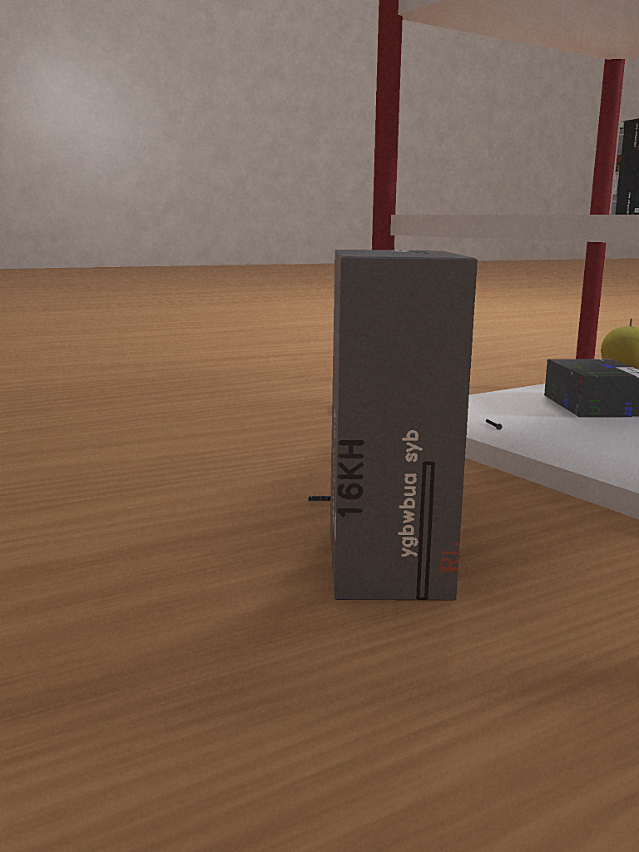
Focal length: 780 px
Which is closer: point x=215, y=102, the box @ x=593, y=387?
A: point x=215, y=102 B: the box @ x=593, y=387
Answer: B
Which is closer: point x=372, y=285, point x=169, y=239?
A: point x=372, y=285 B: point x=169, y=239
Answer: A
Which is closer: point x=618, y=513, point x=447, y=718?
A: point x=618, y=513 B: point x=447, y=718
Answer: B
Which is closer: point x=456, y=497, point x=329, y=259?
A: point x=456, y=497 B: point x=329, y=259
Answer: A
